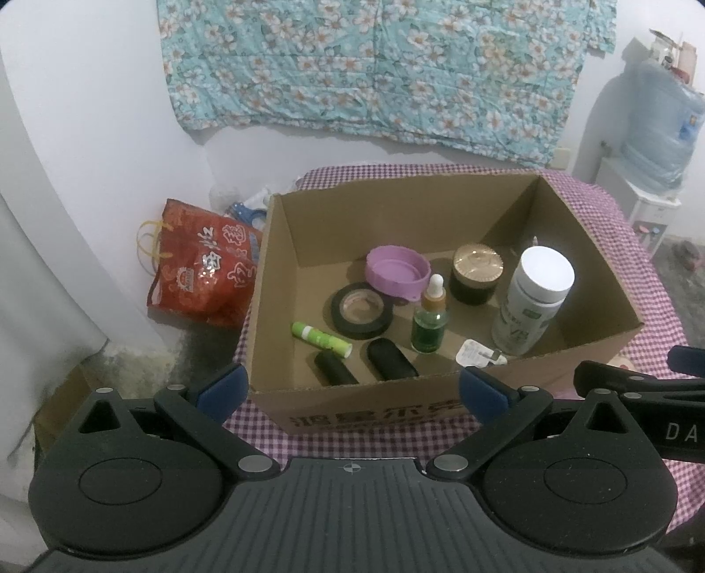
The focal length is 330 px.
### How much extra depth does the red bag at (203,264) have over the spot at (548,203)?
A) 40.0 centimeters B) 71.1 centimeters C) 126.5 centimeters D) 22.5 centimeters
A

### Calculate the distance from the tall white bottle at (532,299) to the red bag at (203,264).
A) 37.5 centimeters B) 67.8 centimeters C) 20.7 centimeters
B

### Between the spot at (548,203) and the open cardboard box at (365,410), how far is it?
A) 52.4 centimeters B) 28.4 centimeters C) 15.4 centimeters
B

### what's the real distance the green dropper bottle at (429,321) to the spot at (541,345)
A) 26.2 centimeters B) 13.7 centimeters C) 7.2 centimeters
B

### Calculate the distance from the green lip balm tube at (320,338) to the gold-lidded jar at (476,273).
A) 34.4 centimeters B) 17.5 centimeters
B

